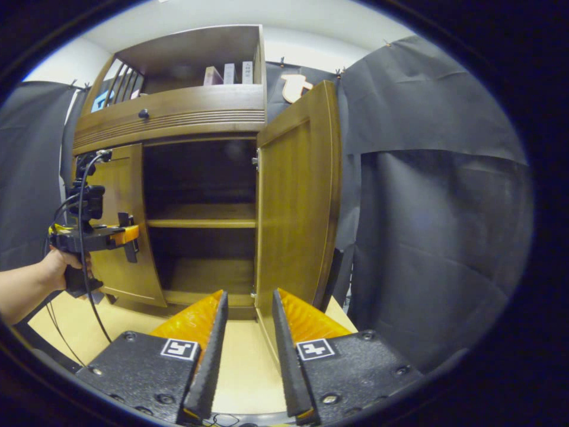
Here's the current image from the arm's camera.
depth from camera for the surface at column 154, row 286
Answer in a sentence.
The camera sees the surface at column 154, row 286 at a depth of 406 millimetres.
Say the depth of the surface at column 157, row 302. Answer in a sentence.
The surface at column 157, row 302 sits 417 millimetres from the camera.
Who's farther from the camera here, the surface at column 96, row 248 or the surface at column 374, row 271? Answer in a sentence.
Given the surface at column 96, row 248 and the surface at column 374, row 271, the farther one from the lens is the surface at column 374, row 271.
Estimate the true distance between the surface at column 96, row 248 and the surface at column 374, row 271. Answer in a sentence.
The real-world distance between the surface at column 96, row 248 and the surface at column 374, row 271 is approximately 1031 millimetres.
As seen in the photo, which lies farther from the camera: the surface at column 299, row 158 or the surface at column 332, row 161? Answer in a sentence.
Of the surface at column 299, row 158 and the surface at column 332, row 161, the one with the larger depth is the surface at column 299, row 158.
